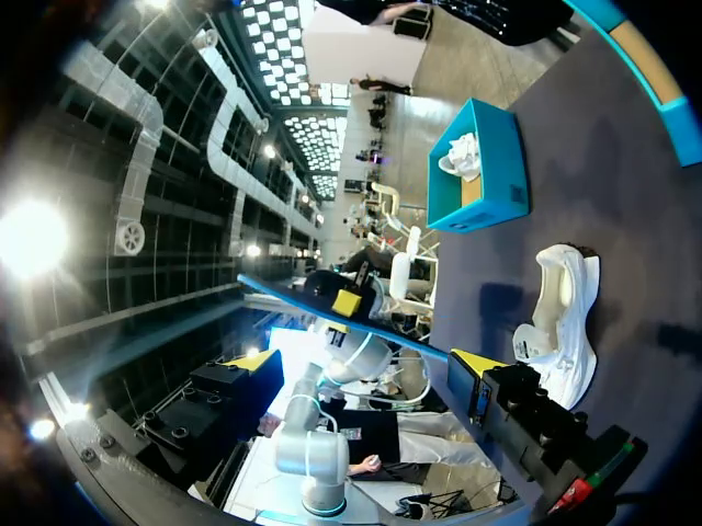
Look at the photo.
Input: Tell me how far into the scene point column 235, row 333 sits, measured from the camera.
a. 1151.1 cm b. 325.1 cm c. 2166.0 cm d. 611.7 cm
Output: d.
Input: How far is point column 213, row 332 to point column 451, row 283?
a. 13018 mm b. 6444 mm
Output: b.
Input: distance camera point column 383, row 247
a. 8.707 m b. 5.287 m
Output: b.
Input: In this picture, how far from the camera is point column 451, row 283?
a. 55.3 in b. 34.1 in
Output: b.
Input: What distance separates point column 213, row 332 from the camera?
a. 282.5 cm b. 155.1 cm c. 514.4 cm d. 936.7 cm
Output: c.
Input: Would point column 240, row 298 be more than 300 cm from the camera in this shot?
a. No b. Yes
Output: b.
